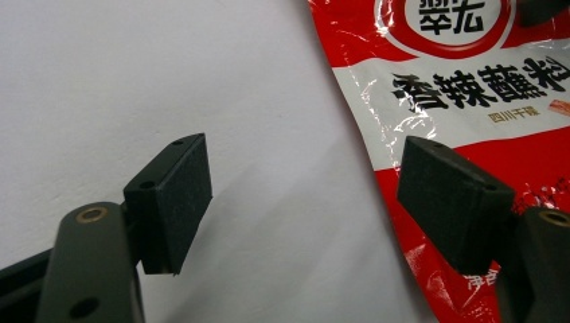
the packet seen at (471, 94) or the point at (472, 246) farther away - The packet seen at (471, 94)
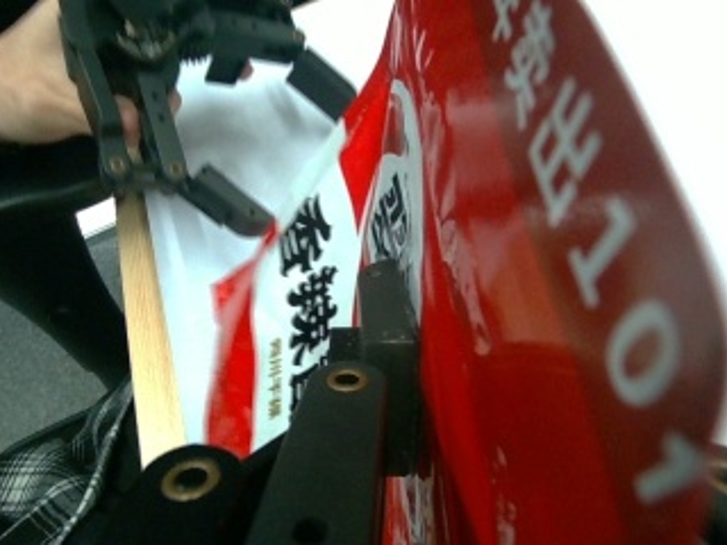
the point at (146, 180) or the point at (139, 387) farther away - The point at (139, 387)
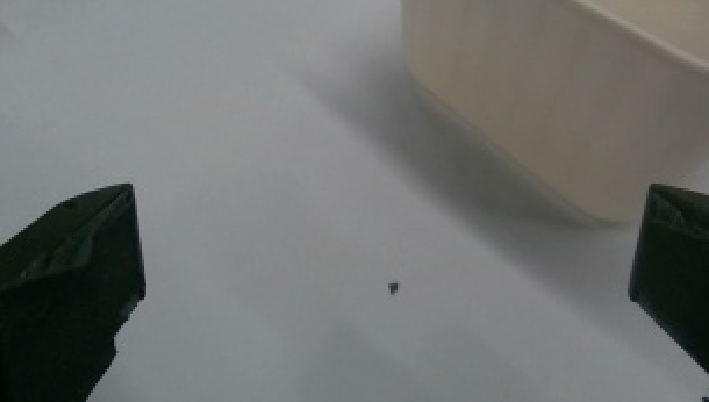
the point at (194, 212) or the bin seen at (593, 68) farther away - The point at (194, 212)
